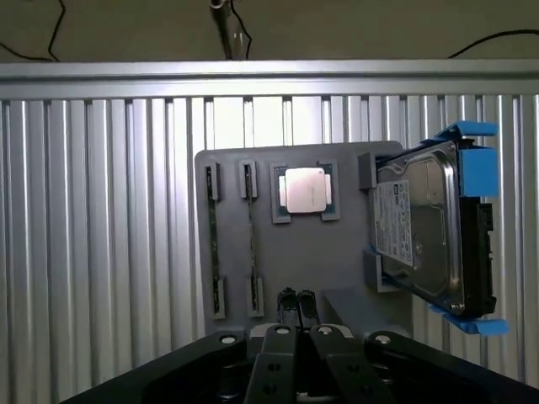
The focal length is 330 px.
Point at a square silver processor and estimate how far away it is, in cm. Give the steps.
Location: (304, 187)
Edge pixels: (280, 191), (330, 189)
Span in pixels = √((330 - 280)² + (191 - 189)²) = 50 px
Physical span ≈ 4.8 cm
Distance from the camera = focal length · physical span / span in pixels = 330 · 4.8 / 50 = 31.7 cm
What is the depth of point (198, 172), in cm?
32.5
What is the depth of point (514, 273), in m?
0.342
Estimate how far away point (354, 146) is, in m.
0.328
